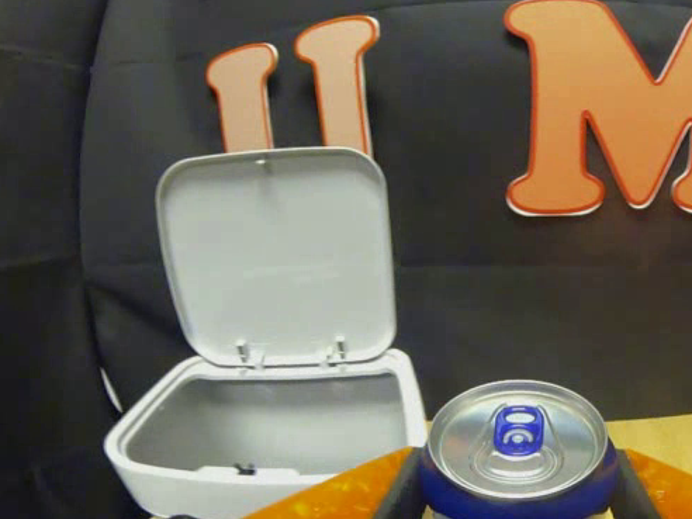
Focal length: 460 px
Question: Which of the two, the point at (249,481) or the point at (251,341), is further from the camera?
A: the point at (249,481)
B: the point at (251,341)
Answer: B

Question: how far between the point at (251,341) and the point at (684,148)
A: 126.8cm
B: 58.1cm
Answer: B

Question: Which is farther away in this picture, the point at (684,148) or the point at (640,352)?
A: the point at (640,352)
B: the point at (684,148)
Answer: A

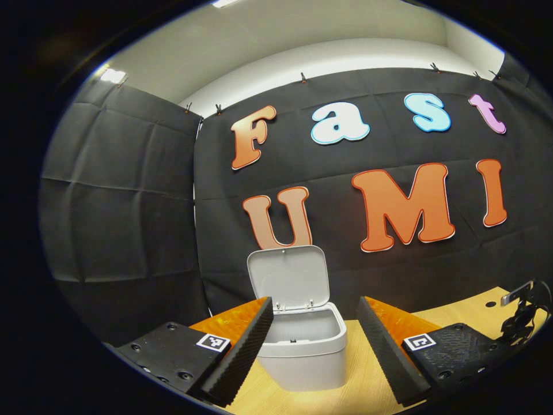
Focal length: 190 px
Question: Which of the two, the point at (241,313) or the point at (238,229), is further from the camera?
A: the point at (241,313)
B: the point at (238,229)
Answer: B

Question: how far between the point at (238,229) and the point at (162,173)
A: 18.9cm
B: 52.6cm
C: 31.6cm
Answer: B

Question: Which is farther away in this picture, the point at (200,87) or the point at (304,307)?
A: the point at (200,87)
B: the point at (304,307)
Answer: A

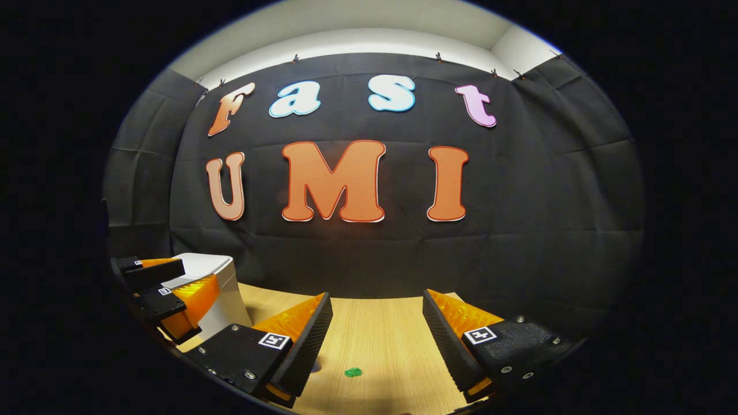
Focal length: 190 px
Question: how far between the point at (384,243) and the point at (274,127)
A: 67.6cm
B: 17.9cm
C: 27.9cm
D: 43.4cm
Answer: A

